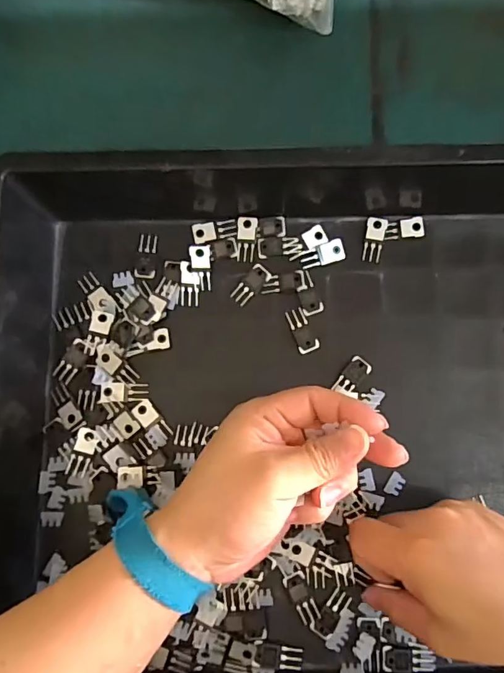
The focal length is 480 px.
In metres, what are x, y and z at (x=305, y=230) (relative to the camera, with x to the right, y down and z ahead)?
(0.043, -0.082, 0.378)

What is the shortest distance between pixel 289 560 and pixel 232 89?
0.380m

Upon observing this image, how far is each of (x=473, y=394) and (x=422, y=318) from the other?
6.8 cm

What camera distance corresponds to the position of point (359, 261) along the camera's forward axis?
14.65 inches

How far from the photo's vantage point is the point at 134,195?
39.3 cm

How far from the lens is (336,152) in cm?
32.1

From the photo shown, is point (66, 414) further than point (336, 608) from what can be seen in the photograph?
Yes

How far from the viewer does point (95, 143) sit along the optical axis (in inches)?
15.95

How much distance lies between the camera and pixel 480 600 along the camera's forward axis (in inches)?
9.24

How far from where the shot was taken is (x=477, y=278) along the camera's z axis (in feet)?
1.174

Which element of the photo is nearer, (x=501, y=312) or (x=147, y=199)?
(x=501, y=312)

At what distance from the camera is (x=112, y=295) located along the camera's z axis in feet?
1.253

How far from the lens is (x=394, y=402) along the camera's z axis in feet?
1.136

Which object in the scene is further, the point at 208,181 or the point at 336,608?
the point at 208,181

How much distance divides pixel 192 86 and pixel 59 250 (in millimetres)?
177

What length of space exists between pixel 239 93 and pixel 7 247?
22.6cm

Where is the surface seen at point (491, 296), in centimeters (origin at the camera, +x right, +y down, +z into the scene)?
(18.4, -3.0, 35.4)

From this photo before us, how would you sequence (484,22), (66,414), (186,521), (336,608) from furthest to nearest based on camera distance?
(484,22)
(66,414)
(336,608)
(186,521)

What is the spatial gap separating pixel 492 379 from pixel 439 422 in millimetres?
50

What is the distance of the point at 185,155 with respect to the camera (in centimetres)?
32.9

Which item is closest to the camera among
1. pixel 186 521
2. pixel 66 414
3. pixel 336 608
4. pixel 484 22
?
pixel 186 521

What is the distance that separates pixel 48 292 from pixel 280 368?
0.617 feet

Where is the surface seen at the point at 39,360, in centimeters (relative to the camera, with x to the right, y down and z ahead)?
(-15.9, 2.0, 37.4)
